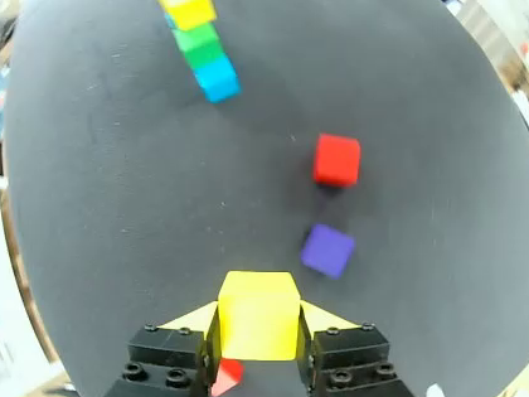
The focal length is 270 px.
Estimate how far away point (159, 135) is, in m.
0.236
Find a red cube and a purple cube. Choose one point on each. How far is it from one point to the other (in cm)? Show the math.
Red cube: pixel (336, 166), depth: about 19.2 cm
Purple cube: pixel (328, 248), depth: about 18.7 cm
Offset across the image: about 6.1 cm
Depth offset = 19.2 - 18.7 = 0.5 cm
Distance = sqrt(offset across the image^2 + depth offset^2) = sqrt(6.1^2 + 0.5^2) = 6.1 cm
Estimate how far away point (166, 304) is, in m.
0.222
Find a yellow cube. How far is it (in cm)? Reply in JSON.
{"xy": [258, 303], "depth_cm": 9.3}
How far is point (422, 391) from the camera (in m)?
0.193
